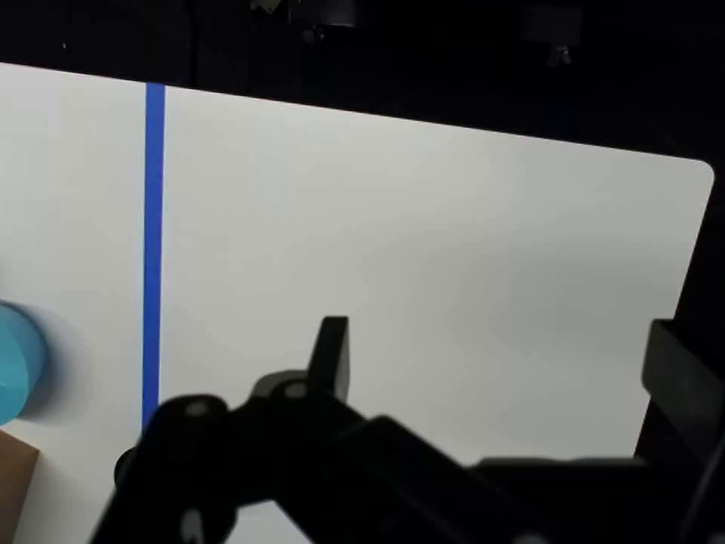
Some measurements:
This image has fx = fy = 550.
What depth would a depth sensor at the camera report for the spot at <612, 383>? Reply in plain English.
Answer:
624 mm.
What is the Euclidean distance between the spot at <103, 482> and the spot at <393, 208>? Reply in plain English.
Answer:
Just about 590 mm.
Range to the spot at <163, 183>? Reply in plain English.
Answer:
Around 676 mm.
I'd like to know the distance between the spot at <610, 160> and the spot at <612, 383>. Reply in plain English.
Answer:
I get 254 mm.
Next, the distance between the spot at <654, 129> and the spot at <163, 183>. Reply in plain English.
Answer:
1164 mm or so.
What's the distance to the spot at <610, 160> from the camera position? Reply in plain English.
Answer:
Approximately 562 mm.
Quick one: depth of the spot at <103, 482>? Reply in plain English.
Answer:
I'd estimate 822 mm.
